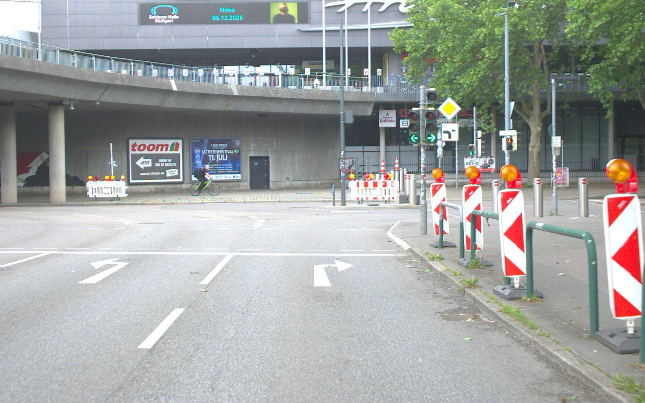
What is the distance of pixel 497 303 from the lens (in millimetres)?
13280

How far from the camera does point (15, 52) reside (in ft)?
171

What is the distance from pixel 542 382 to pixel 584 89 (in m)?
65.3

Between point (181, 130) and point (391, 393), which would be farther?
point (181, 130)

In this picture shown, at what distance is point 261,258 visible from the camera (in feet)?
69.5

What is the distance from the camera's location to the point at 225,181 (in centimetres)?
7230

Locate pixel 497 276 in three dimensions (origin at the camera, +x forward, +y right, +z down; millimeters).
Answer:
(16297, 2510, 1108)

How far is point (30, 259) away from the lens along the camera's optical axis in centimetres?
2051

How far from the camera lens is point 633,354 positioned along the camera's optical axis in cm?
916

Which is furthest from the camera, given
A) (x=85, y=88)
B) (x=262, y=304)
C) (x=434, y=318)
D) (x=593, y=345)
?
(x=85, y=88)

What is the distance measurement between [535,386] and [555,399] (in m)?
0.51

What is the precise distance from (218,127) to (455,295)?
57679 mm

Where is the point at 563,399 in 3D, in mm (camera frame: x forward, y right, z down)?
(7927, 1677, 1383)

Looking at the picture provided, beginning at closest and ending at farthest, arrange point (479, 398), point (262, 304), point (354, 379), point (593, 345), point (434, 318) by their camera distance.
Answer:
point (479, 398), point (354, 379), point (593, 345), point (434, 318), point (262, 304)

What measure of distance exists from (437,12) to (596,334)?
54.8m

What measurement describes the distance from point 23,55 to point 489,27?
27894 mm

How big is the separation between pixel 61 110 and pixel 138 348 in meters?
51.0

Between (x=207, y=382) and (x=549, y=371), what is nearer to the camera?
(x=207, y=382)

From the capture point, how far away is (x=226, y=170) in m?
72.1

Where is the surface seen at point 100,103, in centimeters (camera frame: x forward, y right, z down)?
(6312, -1207, -509)

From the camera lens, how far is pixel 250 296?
14596 millimetres

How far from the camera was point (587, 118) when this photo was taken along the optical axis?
78950mm

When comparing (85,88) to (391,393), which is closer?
(391,393)
